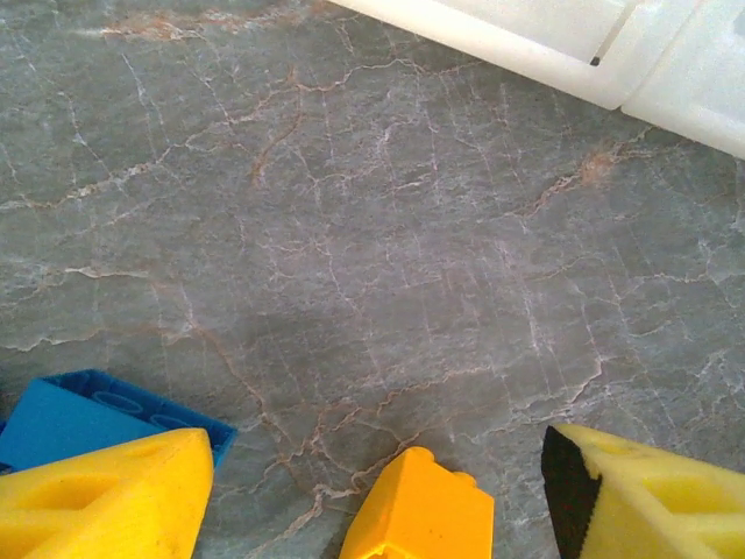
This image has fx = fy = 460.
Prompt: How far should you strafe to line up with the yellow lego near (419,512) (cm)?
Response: Right by 1.3 centimetres

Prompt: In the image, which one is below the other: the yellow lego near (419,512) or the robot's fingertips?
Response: The yellow lego near (419,512)

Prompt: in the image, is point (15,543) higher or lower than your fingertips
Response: Lower

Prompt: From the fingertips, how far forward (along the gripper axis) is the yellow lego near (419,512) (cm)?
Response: 1.4 centimetres

